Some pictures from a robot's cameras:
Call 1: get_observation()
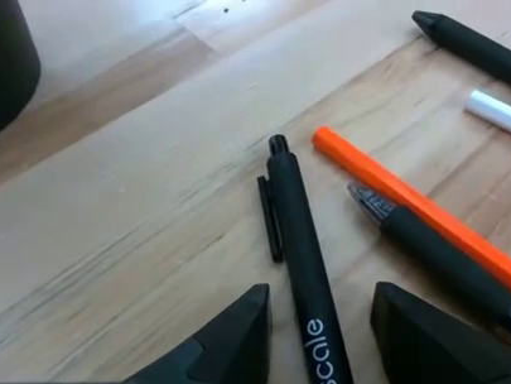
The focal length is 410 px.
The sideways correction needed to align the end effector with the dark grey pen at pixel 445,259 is 3.2 cm to the right.
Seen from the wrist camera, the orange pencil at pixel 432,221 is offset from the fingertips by 3.1 cm to the right.
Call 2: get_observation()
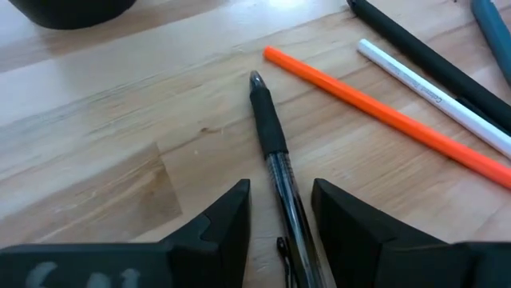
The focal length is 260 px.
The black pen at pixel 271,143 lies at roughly 11.1 cm from the camera.
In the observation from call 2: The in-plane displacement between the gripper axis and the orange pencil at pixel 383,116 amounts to 4.9 cm to the right and 2.7 cm up.
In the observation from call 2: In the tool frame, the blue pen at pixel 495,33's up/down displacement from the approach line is 6.6 cm up.
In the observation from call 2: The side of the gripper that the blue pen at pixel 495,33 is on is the right.
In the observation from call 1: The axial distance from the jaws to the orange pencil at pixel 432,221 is 1.2 cm.
